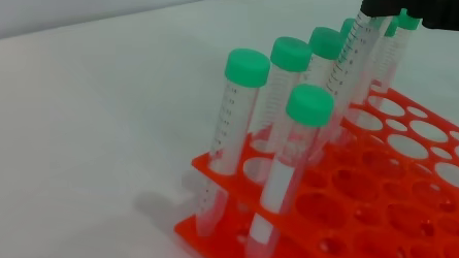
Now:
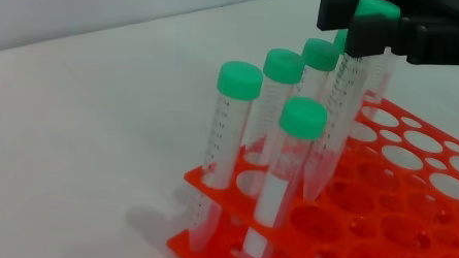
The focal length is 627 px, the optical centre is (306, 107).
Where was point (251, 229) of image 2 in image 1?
[257, 215]
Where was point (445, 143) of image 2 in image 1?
[450, 133]
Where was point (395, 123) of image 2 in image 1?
[401, 112]
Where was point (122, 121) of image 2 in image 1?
[130, 108]
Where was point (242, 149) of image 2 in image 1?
[249, 136]
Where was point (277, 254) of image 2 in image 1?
[283, 240]
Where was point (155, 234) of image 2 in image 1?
[162, 219]
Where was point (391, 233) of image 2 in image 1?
[396, 221]
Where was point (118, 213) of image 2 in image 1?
[126, 198]
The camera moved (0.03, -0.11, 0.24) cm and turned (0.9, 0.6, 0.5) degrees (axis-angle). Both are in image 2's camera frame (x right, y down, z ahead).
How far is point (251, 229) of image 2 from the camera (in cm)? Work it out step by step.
In image 1: (257, 215)
Lens distortion: small
With the camera's turn undone = (257, 215) rotated by (-0.9, -0.6, -0.5) degrees = (251, 226)
Parallax in y = 226 - 229 = -3 px, too small to triangulate
Estimated depth ≈ 31.2 cm
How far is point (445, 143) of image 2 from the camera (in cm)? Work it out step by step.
In image 1: (450, 133)
Lens distortion: small
With the camera's turn undone = (450, 133) rotated by (-0.9, -0.6, -0.5) degrees = (443, 142)
Parallax in x = 443 - 445 = -2 px, too small to triangulate
Estimated depth ≈ 46.6 cm
